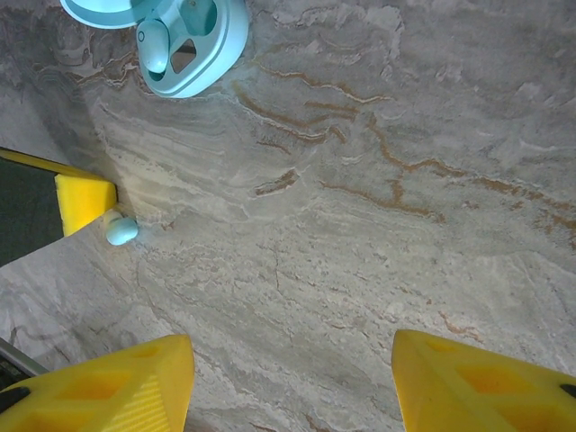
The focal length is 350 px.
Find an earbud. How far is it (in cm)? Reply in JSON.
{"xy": [153, 40], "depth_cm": 14.7}
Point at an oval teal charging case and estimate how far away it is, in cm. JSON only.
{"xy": [191, 40], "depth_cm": 14.2}
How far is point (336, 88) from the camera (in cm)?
13.1
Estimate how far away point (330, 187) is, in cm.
14.0
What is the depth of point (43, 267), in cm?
30.8
